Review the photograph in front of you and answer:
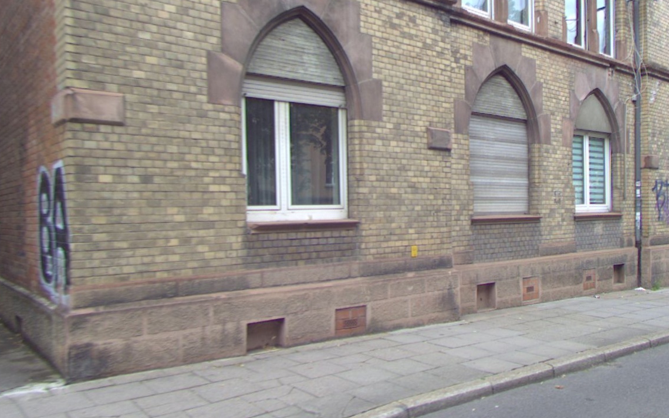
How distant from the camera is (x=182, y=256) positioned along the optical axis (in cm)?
615

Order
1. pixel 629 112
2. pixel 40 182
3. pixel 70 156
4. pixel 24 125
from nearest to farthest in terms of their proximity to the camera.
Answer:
pixel 70 156, pixel 40 182, pixel 24 125, pixel 629 112

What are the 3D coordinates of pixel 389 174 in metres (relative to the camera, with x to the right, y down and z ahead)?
(0.75, -0.45, 7.88)

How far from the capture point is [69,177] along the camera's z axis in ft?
18.1

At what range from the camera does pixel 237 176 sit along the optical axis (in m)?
6.55

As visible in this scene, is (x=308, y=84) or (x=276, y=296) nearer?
(x=276, y=296)

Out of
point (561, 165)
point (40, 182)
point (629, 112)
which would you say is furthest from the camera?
point (629, 112)

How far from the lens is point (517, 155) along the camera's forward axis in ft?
34.0

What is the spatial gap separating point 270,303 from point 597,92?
8690 mm

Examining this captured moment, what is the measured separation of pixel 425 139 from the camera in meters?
8.33

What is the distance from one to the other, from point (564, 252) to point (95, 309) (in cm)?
847

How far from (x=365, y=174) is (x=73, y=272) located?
366cm

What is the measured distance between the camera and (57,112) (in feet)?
18.6

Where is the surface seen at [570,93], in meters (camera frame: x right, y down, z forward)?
(4.56, -2.15, 11.03)

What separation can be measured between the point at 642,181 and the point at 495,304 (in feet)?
18.1

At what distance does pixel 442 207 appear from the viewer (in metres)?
8.49

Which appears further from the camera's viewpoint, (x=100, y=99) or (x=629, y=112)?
(x=629, y=112)

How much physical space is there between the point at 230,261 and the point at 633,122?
10.1 metres

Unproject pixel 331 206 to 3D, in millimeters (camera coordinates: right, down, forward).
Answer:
(-26, -36, 7604)

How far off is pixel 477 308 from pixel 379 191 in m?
2.83

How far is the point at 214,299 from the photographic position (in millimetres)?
6272

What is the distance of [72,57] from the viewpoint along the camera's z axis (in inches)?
218

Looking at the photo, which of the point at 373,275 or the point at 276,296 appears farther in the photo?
the point at 373,275
